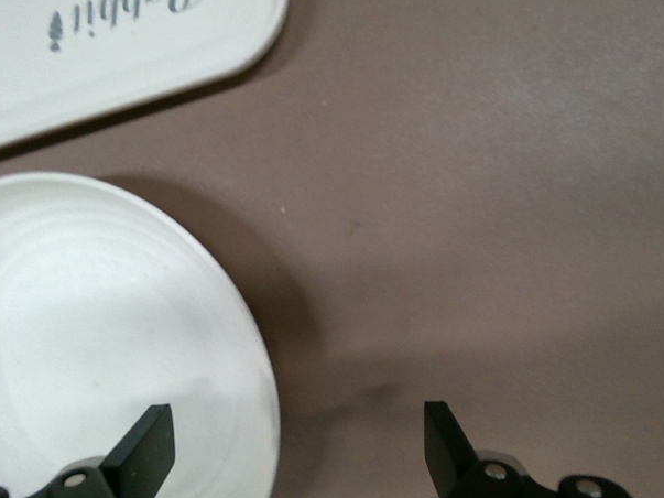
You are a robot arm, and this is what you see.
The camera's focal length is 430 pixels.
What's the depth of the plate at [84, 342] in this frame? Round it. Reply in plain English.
The depth of the plate at [84, 342] is 20 cm.
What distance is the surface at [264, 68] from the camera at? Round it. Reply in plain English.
The camera sees the surface at [264, 68] at a depth of 18 cm.
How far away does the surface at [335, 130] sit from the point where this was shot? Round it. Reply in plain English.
The surface at [335, 130] is at a depth of 18 cm.
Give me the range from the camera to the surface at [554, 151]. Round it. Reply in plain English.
The surface at [554, 151] lies at roughly 16 cm from the camera.
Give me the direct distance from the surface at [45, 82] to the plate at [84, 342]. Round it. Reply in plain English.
Between the surface at [45, 82] and the plate at [84, 342], the distance is 12 cm.
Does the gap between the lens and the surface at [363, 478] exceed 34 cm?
no
